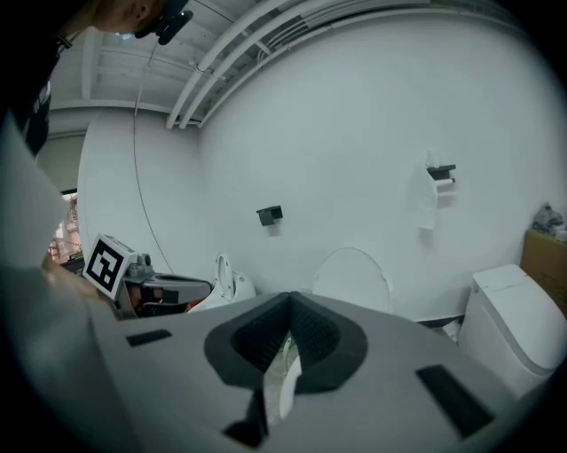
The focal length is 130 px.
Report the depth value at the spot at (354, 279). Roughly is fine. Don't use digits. five hundred twenty millimetres
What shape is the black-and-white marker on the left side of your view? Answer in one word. Square
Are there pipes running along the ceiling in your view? Yes, there are.
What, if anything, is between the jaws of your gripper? A thin, whitish piece of something is between the gripper's dark jaws.
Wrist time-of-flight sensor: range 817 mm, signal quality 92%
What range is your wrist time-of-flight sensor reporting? 817 mm
